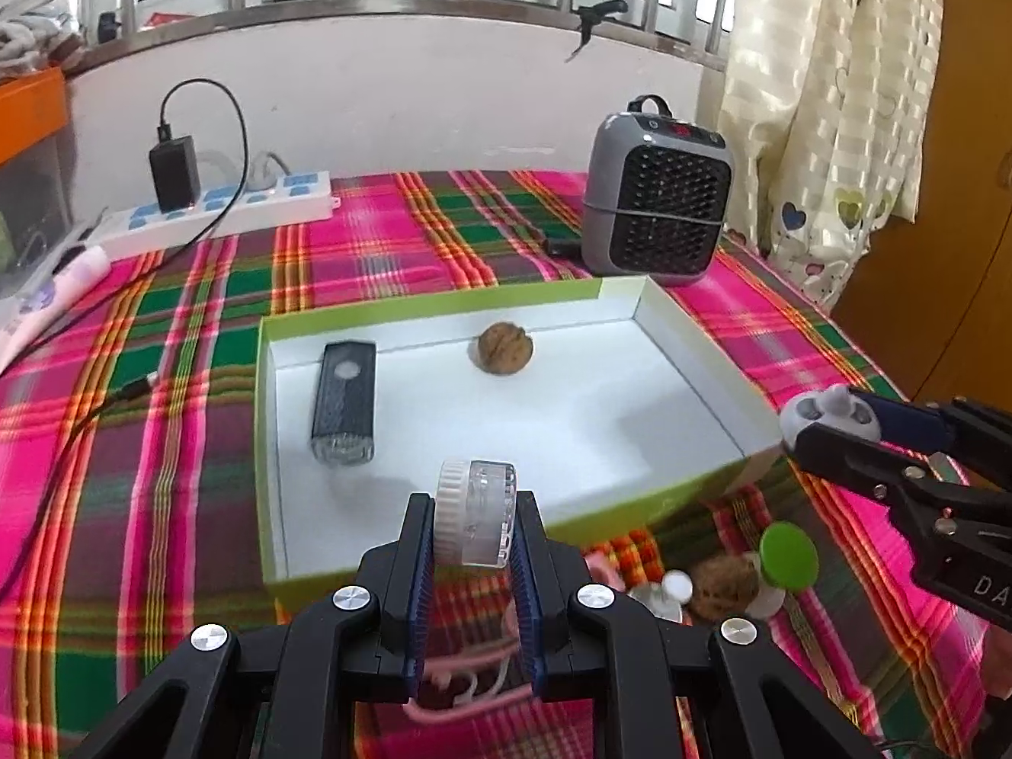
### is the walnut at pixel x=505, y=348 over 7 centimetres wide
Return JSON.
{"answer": false}

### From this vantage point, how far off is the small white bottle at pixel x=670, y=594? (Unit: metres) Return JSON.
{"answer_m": 0.144}

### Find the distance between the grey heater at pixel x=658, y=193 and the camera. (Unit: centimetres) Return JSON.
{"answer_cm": 29.4}

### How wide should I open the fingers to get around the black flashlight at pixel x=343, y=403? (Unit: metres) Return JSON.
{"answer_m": 0.028}

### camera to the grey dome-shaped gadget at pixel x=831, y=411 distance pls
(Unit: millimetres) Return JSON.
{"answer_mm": 138}

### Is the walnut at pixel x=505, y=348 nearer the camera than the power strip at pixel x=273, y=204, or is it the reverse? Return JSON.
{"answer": "walnut"}

